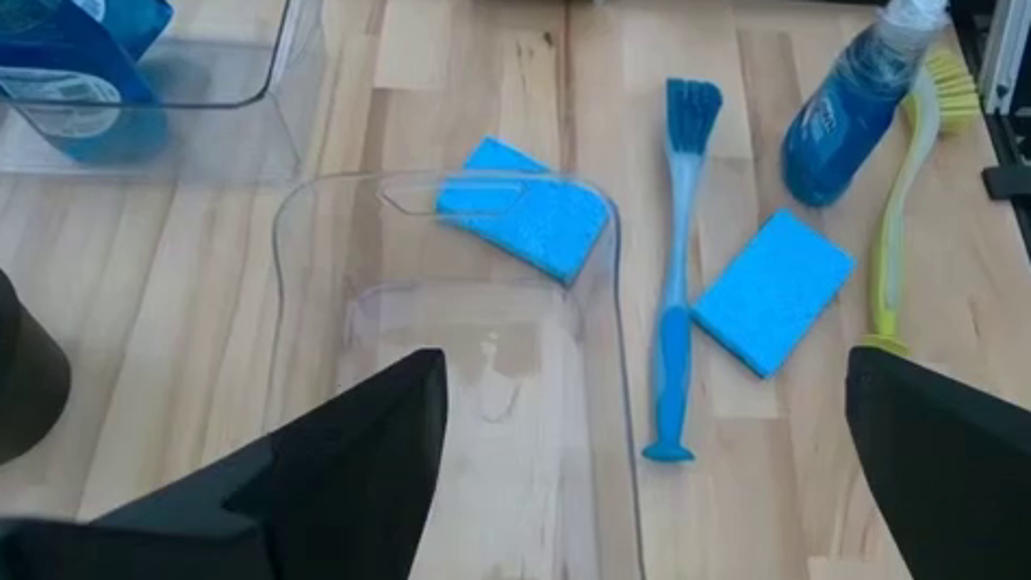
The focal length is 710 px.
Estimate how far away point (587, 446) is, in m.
0.409
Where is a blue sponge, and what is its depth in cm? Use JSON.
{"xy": [760, 307], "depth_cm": 44.4}
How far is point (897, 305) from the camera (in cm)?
45.0
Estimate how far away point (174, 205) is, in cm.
45.0
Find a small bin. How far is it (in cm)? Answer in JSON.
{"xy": [233, 61], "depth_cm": 50.5}
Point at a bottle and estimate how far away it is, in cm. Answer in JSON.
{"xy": [841, 122], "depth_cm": 43.6}
